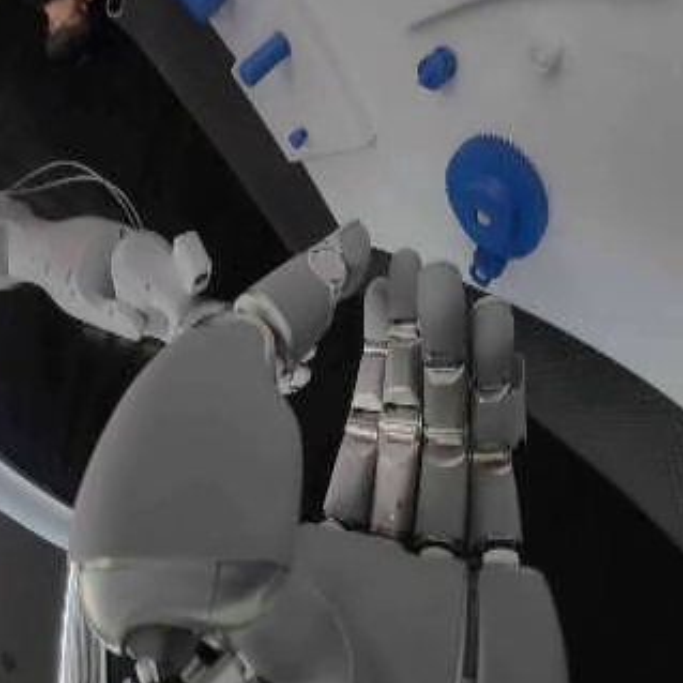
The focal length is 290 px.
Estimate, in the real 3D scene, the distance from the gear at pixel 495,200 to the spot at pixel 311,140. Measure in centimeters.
About 17.0 cm apart.
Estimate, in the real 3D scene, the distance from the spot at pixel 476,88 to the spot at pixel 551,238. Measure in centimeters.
About 7.4 cm apart.
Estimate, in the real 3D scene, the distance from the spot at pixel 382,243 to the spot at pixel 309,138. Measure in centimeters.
About 12.0 cm apart.
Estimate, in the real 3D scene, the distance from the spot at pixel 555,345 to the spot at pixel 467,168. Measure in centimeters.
About 13.0 cm apart.
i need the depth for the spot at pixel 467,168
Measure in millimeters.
Around 137 mm.
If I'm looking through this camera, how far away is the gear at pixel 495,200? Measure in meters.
Its depth is about 0.131 m.
